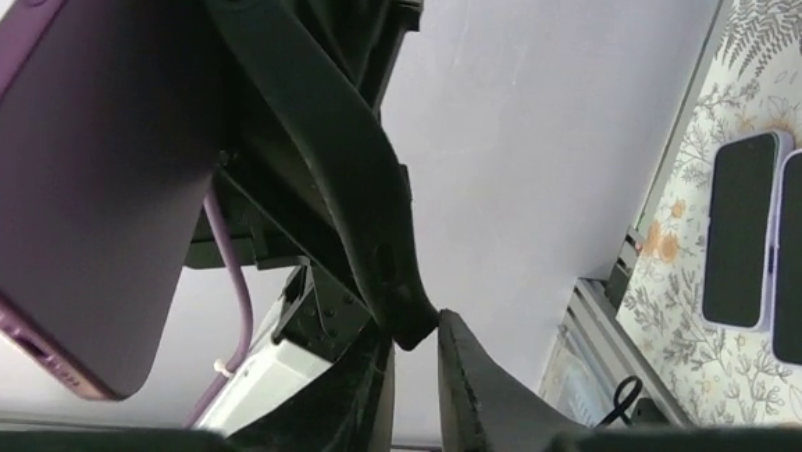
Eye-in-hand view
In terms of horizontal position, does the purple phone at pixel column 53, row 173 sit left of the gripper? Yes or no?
yes
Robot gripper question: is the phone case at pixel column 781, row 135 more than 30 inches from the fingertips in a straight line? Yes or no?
no
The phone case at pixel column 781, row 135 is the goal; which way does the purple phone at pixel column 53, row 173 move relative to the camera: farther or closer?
farther
